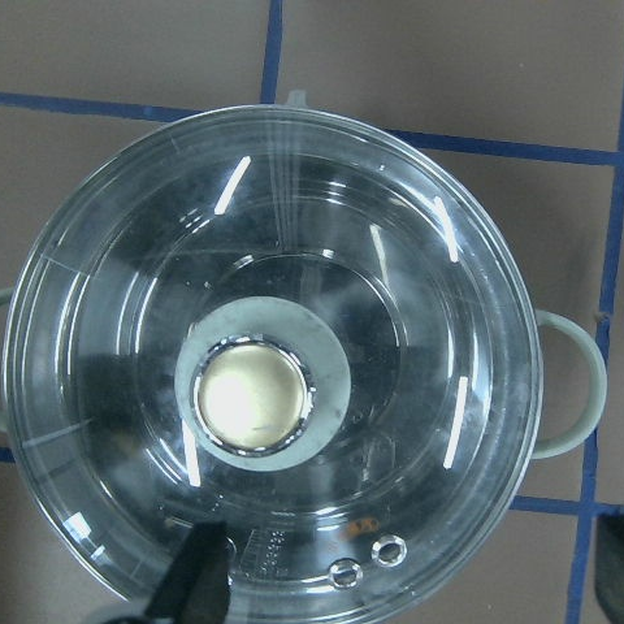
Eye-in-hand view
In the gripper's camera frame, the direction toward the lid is up.
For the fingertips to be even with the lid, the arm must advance 81 mm.
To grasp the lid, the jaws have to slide left.
